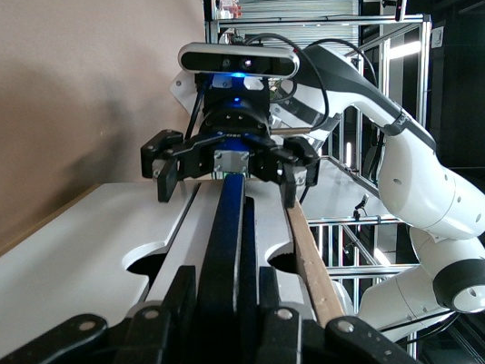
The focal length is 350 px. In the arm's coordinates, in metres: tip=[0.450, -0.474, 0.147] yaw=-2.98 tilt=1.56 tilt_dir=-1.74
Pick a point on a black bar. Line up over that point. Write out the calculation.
Black bar: at (226, 248)
Where the gripper would land: (225, 285)
Gap right in the image ≈ -0.019 m
Gap up in the image ≈ 0.003 m
Image right, in the arm's axes = (cos(yaw), sin(yaw)) = (cos(-2.98), sin(-2.98)) = (-0.987, -0.161)
Image up, in the arm's axes = (-sin(yaw), cos(yaw)) = (0.161, -0.987)
Move = gap right × image right + gap up × image up = -0.019 × (-0.987, -0.161) + 0.003 × (0.161, -0.987) = (0.019, 0.000) m
Goal = tip + move = (0.450, -0.474) + (0.019, 0.000) = (0.469, -0.474) m
Length of the move = √(0.019² + 0.000²) = 0.019 m
Already lined up (within 0.02 m)? 0.019 < 0.02, so yes
